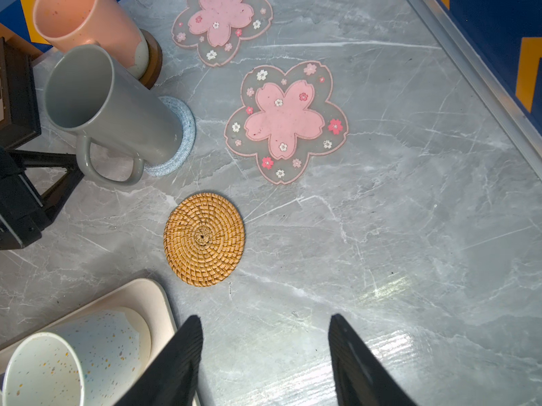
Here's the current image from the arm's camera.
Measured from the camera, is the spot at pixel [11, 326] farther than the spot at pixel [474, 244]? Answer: yes
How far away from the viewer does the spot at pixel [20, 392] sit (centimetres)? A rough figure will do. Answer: 21
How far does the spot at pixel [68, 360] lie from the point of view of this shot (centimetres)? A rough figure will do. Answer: 25
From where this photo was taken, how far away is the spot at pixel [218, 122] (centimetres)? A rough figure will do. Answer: 31
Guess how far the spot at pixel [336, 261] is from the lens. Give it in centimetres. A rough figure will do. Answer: 26
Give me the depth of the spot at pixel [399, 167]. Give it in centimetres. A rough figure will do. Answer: 26
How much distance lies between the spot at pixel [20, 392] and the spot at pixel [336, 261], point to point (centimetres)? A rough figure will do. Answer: 33
